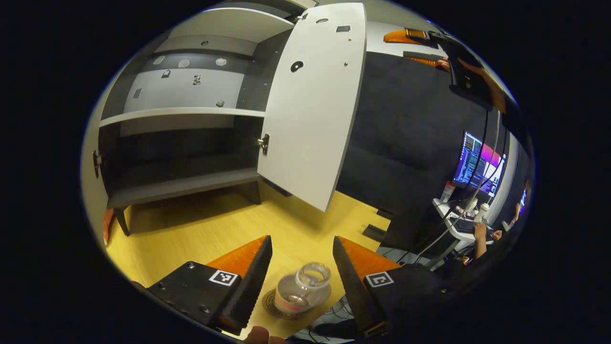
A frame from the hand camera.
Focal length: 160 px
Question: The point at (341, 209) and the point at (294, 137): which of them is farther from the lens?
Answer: the point at (341, 209)

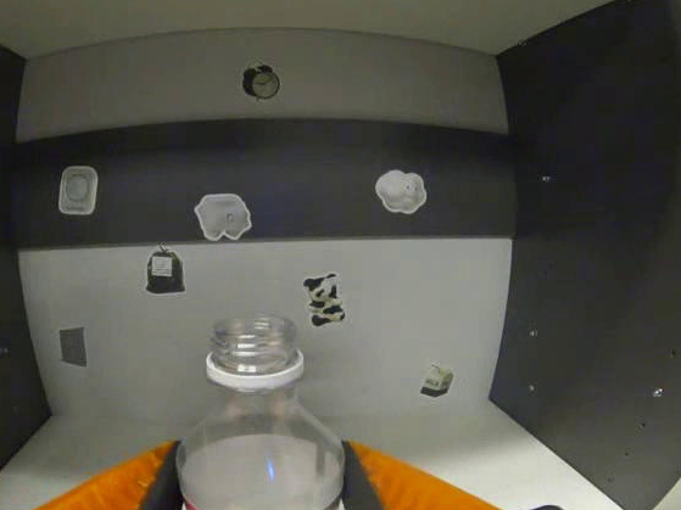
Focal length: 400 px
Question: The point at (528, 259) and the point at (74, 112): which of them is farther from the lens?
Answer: the point at (528, 259)

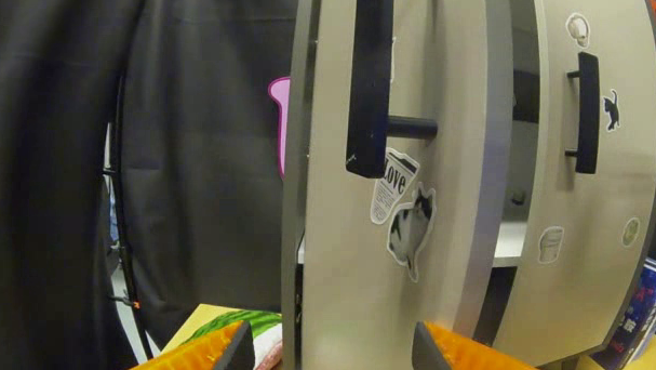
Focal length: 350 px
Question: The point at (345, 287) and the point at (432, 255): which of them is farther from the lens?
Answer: the point at (345, 287)

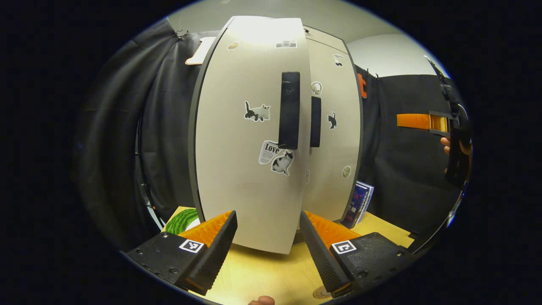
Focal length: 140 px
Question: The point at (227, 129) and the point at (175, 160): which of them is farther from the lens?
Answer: the point at (175, 160)

